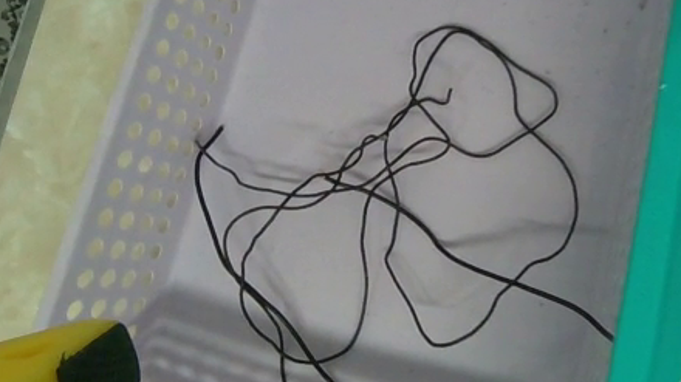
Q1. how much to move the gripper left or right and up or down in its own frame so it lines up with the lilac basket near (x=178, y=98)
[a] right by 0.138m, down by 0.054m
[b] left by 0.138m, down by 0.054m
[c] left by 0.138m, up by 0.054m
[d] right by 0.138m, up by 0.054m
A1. b

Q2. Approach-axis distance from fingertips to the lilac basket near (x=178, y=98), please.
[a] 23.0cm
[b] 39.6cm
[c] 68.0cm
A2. a

